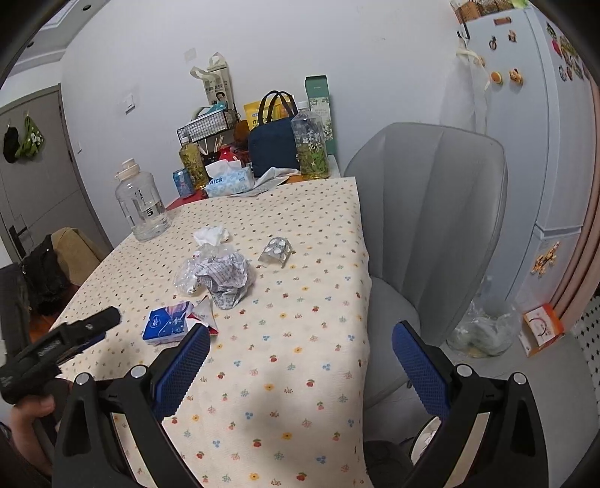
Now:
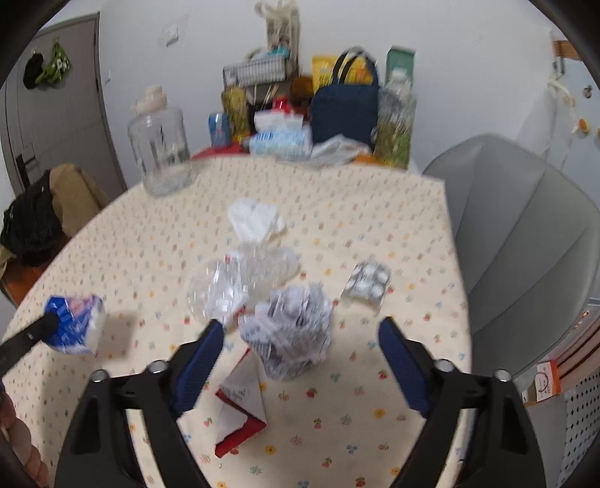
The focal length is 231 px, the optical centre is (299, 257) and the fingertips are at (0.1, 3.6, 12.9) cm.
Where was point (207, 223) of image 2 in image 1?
[182, 246]
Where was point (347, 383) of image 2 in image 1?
[263, 303]
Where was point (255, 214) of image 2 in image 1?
[210, 231]
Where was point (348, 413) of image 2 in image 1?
[264, 318]
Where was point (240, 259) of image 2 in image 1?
[200, 253]
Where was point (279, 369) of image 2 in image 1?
[221, 298]
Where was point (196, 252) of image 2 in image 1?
[177, 263]
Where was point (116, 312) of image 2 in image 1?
[129, 307]
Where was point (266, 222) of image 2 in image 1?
[216, 233]
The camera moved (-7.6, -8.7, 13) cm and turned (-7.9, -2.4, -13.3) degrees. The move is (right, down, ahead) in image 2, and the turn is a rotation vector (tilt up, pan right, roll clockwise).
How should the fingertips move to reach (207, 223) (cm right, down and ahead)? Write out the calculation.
Match in image 1: (182, 246)
Lens distortion: too large to triangulate
Depth by eye ≈ 31.4 cm
Right of the camera ≈ -13.5 cm
Down from the camera ≈ -4.9 cm
Offset = (right, down, depth) − fingertips = (-13.5, -4.9, 31.4) − (0.1, 3.6, 12.9) = (-13.6, -8.5, 18.5) cm
Between the fingers? no
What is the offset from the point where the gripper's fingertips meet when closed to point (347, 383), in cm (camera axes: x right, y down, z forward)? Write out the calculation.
Match in image 1: (263, 303)
Lens distortion: too large to triangulate
Depth by eye ≈ 15.2 cm
Right of the camera ≈ 3.6 cm
Down from the camera ≈ 9.4 cm
Offset = (right, down, depth) − fingertips = (3.6, 9.4, 15.2) − (0.1, 3.6, 12.9) = (3.5, 5.8, 2.3) cm
Between the fingers? no
